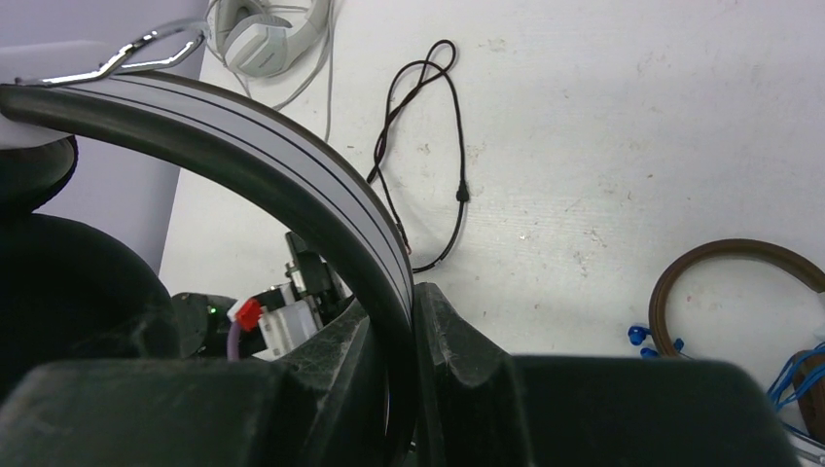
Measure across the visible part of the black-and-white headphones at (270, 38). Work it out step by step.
Real span ≈ 16.8 cm
Opposite edges: (215, 38), (317, 38)
Span in pixels = 317 - 215 = 102 px
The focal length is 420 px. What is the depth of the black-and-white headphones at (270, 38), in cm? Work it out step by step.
Distance = focal length × real span / span in pixels = 420 × 16.8 / 102 = 69.2 cm
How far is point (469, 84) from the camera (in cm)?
55.6
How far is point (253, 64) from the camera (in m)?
0.660
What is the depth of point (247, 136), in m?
0.090
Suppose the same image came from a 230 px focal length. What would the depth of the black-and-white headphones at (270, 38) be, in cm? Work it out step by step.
Distance = focal length × real span / span in pixels = 230 × 16.8 / 102 = 37.9 cm
